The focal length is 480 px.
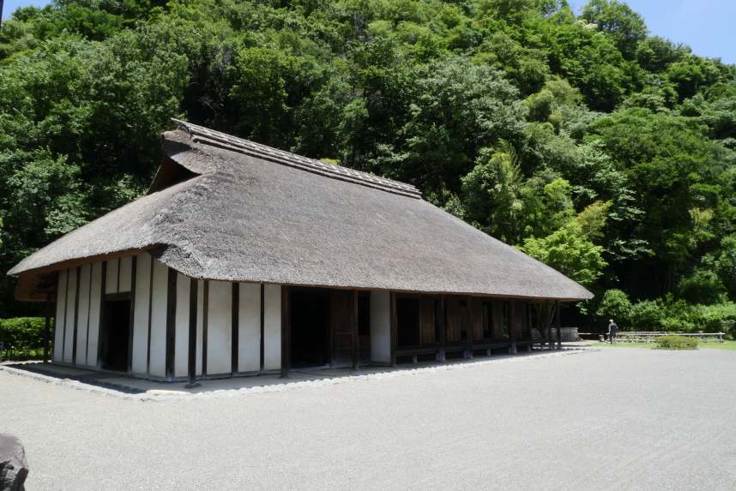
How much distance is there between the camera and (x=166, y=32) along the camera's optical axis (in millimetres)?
27219

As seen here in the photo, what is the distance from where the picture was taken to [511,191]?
995 inches

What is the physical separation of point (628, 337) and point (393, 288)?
19029 millimetres

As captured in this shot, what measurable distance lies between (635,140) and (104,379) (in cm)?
3214

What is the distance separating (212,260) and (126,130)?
19.5 meters

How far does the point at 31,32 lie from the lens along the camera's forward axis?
95.6ft

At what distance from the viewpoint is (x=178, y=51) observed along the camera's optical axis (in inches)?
1102

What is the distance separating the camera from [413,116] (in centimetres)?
3061

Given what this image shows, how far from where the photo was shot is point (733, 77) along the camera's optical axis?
150ft

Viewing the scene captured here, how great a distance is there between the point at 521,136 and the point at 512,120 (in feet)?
3.70

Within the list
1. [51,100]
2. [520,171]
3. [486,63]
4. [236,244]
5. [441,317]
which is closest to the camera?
[236,244]

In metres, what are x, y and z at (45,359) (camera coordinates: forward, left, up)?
(13.43, 8.92, -3.16)

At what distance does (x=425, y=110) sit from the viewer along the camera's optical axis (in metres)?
29.8

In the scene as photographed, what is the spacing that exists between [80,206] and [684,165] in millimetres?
32180

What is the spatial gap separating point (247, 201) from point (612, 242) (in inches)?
1021

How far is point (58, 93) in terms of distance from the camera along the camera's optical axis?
22.3 meters

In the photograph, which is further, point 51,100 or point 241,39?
point 241,39

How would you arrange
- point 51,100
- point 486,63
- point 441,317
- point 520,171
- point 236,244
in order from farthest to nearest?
point 486,63
point 520,171
point 51,100
point 441,317
point 236,244

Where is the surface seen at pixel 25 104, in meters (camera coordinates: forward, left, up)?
(21.03, 14.87, 6.14)

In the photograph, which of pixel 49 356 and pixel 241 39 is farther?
pixel 241 39

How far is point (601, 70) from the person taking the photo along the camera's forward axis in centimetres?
4119

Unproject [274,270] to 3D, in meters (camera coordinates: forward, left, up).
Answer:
(8.28, 1.59, -0.42)

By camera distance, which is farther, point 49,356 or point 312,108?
point 312,108
